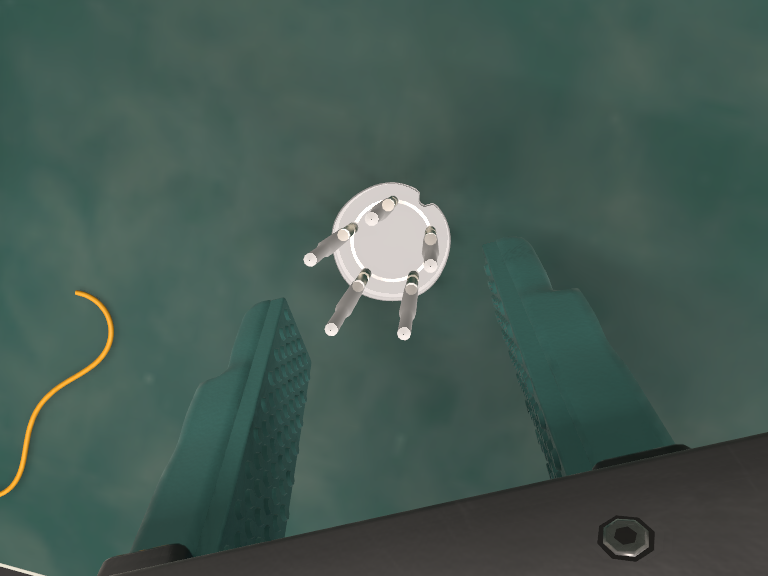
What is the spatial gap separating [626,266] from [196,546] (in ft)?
0.550

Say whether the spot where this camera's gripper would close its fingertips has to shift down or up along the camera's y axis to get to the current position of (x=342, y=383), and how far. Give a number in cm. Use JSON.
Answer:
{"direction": "down", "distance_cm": 3.0}

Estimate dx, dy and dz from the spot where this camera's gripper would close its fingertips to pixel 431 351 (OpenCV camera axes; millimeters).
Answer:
(14, 18, 68)

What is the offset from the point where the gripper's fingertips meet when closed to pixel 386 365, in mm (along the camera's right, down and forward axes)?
(-1, 23, 70)

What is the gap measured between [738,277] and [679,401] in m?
0.046

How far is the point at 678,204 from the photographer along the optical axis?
0.674 ft

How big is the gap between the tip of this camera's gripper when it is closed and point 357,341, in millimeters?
71

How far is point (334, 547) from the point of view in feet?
0.209

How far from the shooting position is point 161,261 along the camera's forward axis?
0.727ft

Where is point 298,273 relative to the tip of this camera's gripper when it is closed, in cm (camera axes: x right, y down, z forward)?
(-3.1, -0.9, 6.6)

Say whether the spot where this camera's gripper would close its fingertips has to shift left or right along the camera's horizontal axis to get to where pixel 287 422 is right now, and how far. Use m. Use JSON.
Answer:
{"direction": "left", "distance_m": 0.022}

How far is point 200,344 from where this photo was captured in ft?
0.742

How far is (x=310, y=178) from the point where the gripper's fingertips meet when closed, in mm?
77

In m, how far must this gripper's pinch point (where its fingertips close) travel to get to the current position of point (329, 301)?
0.070

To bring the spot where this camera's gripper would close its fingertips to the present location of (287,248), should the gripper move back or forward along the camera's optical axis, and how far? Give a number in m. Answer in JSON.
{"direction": "forward", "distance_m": 0.065}

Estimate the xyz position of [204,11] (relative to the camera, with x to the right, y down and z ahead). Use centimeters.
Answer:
(-5.8, -8.9, 20.5)

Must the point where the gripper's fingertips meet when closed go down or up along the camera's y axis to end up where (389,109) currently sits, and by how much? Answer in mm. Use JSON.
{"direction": "up", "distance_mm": 62}

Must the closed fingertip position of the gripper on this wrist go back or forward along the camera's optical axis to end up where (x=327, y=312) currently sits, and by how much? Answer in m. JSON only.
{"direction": "forward", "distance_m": 0.068}

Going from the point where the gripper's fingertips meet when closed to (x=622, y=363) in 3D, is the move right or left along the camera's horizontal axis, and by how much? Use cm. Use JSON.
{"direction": "right", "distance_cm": 3.4}
